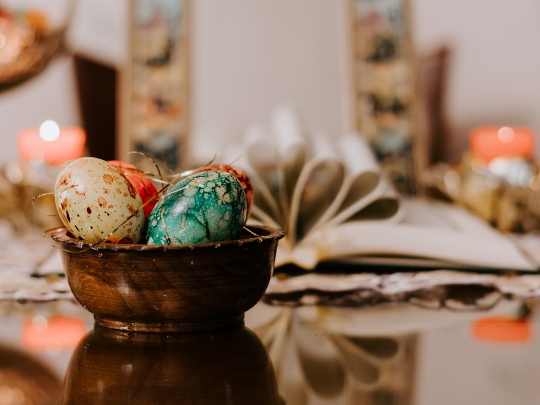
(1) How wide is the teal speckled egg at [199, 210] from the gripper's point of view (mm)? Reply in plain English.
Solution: Probably around 36 millimetres.
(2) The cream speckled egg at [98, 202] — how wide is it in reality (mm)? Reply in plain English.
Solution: Somewhere near 42 millimetres.
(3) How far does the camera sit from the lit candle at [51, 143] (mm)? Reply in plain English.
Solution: Its depth is about 943 millimetres.
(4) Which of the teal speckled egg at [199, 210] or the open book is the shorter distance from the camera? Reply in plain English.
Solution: The teal speckled egg is nearer the lens.
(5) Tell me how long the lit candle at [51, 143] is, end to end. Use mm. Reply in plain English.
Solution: I'd put the lit candle at [51, 143] at 70 millimetres.
